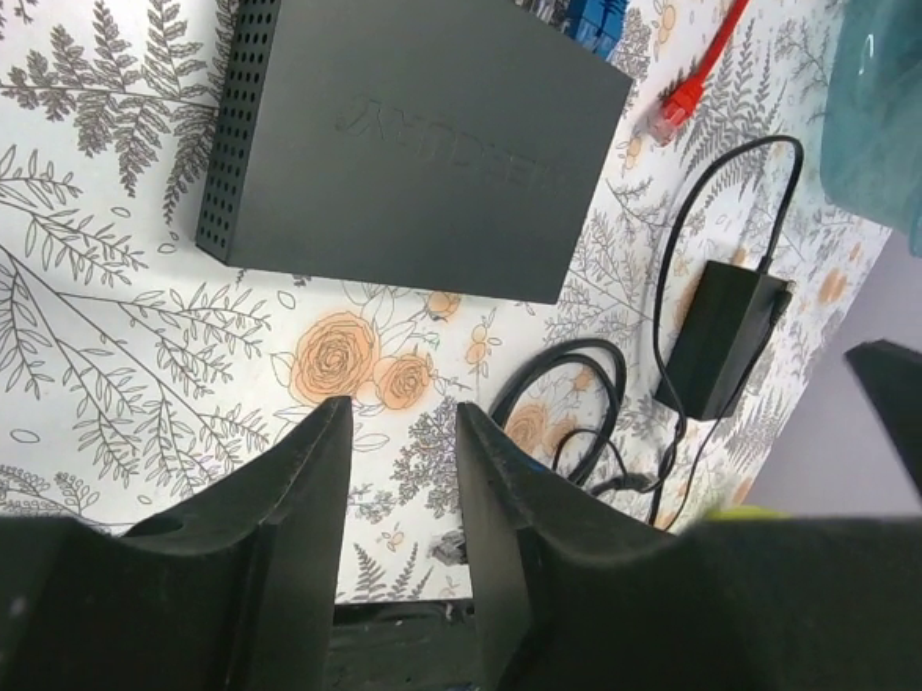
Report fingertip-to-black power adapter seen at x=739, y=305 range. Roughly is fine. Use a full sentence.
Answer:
Measured from the fingertips, the black power adapter seen at x=739, y=305 is 33 cm away.
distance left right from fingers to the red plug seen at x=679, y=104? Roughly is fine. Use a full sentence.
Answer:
The left/right displacement of the red plug seen at x=679, y=104 relative to the tool tip is 14 cm to the right.
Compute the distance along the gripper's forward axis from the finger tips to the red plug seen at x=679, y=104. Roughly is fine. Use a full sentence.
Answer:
Counting only the direction the gripper points, the red plug seen at x=679, y=104 is ahead of the jaw tips by 21 cm.
